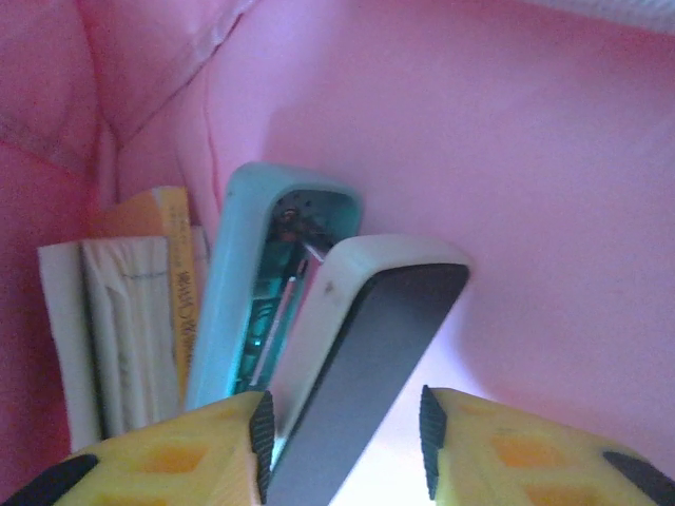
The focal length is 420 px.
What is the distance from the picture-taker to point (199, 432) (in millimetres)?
71

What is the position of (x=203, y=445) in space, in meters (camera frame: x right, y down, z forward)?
(-0.022, 0.031, 0.068)

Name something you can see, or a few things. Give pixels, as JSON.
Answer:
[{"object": "mint-green case", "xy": [234, 295]}, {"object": "books", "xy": [132, 316]}, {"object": "narrow black-and-cream box", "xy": [369, 327]}]

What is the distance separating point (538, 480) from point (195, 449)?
53mm

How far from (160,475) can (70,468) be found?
14 mm

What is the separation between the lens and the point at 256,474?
0.260 feet

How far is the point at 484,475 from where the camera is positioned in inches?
2.23

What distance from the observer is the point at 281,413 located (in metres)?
0.104

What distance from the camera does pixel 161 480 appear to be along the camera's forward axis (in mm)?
58

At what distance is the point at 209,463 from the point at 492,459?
0.042m

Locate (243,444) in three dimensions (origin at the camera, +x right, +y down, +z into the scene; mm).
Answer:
(-16, 32, 70)

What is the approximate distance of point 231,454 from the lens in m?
0.064

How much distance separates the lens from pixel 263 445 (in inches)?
3.31

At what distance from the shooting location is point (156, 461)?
0.069m
